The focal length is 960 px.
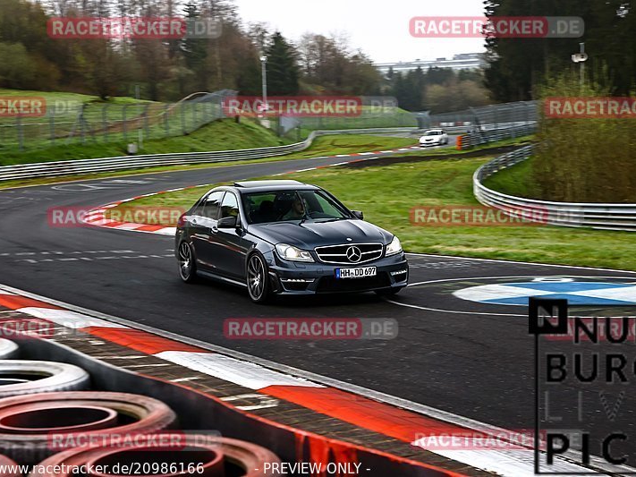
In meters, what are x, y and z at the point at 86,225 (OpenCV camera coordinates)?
(-5.80, -0.31, 23.89)

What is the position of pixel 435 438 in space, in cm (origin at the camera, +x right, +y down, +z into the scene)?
(61, 105, 499)

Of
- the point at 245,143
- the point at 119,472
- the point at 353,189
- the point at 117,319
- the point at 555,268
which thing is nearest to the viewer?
the point at 119,472

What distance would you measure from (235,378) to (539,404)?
211 centimetres

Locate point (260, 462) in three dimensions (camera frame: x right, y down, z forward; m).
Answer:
(-0.26, 1.03, 4.39)

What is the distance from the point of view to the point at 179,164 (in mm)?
55358

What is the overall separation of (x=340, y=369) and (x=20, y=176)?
130ft

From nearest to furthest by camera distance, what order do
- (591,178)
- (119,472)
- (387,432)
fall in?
(119,472)
(387,432)
(591,178)

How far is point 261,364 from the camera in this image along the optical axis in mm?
7997

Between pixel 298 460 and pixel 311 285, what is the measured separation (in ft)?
21.2

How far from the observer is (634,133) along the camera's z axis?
87.9ft

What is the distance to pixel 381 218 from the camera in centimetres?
2739

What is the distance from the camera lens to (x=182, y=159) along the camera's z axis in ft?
184

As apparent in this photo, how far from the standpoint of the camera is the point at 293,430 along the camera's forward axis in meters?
4.68

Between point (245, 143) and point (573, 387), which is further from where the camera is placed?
point (245, 143)

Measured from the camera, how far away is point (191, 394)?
17.7 ft

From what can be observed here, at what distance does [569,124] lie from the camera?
95.6ft

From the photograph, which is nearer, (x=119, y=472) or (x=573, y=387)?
(x=119, y=472)

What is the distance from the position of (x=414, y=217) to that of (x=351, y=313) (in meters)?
17.3

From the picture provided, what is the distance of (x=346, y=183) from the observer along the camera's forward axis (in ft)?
127

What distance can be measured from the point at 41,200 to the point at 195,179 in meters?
9.88

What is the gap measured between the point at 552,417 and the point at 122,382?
2.75 metres

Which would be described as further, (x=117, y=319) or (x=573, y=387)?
(x=117, y=319)
